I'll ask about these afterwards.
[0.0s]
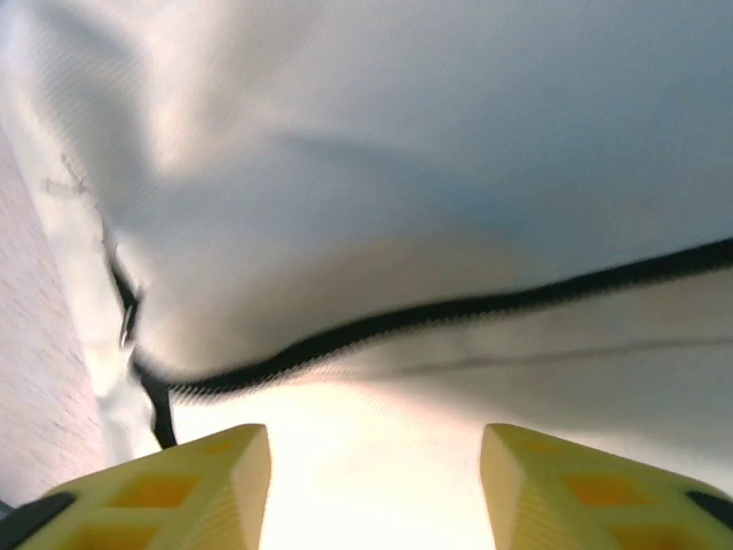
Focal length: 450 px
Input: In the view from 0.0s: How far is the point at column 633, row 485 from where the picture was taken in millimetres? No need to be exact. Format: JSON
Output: {"answer_mm": 66}
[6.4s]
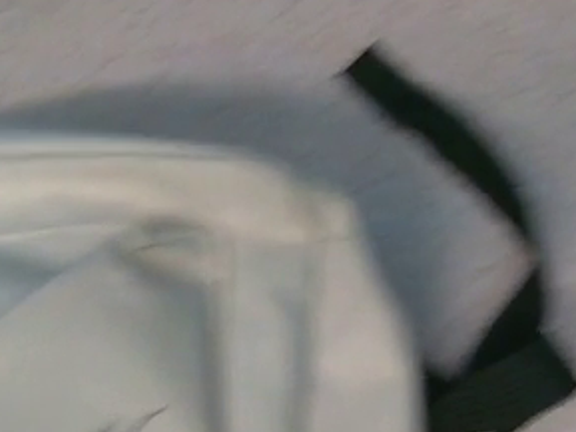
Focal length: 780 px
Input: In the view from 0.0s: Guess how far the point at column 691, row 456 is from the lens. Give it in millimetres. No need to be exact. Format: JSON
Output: {"answer_mm": 153}
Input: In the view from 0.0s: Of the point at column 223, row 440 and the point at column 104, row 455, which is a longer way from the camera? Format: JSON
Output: {"answer": "point at column 104, row 455"}
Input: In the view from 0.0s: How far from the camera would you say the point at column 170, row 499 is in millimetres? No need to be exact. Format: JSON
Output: {"answer_mm": 73}
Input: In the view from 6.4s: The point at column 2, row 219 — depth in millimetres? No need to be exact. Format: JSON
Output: {"answer_mm": 335}
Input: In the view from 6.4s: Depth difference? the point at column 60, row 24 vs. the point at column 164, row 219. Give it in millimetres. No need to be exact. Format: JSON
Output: {"answer_mm": 187}
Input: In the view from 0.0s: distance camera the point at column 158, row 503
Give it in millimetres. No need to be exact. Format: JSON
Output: {"answer_mm": 72}
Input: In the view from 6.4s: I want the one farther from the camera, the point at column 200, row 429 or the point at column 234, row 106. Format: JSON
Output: {"answer": "point at column 234, row 106"}
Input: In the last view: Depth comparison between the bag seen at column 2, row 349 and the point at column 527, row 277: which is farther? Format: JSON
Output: {"answer": "point at column 527, row 277"}
